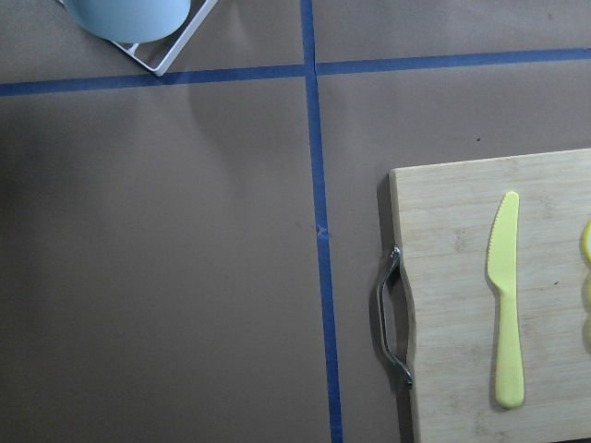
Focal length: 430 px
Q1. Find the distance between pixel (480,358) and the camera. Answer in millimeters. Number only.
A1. 340

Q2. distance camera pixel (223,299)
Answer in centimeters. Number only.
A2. 34.6

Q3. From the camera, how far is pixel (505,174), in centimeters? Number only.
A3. 34.0

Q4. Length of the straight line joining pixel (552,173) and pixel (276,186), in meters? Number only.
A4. 0.221

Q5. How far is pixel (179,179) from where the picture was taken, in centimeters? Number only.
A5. 34.3

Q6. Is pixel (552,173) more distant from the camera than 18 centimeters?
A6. yes

